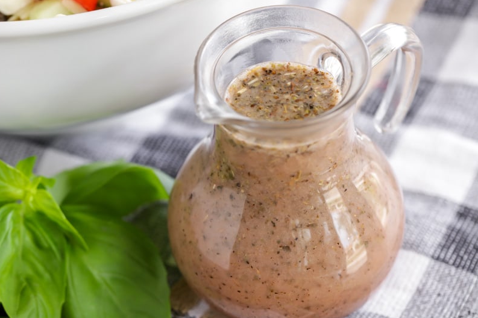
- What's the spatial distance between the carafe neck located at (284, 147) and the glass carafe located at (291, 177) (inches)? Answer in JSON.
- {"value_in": 0.5}
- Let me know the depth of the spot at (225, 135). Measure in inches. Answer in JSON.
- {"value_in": 14.5}
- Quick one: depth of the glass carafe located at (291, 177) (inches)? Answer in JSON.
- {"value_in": 14.3}
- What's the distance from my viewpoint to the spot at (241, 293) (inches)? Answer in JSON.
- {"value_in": 14.9}
